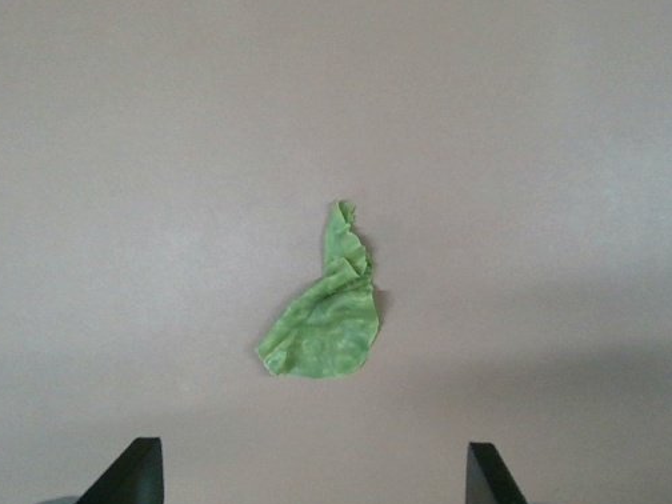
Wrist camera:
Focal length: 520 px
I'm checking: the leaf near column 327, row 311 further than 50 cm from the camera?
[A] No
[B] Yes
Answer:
A
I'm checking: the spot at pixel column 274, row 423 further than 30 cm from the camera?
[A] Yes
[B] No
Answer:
A
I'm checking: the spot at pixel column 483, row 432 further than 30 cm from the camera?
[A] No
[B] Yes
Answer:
B
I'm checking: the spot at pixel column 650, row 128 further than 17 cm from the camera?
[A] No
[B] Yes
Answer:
B
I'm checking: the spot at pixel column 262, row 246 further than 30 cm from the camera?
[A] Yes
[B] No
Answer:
A
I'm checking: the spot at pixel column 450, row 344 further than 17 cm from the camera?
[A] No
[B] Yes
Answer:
B
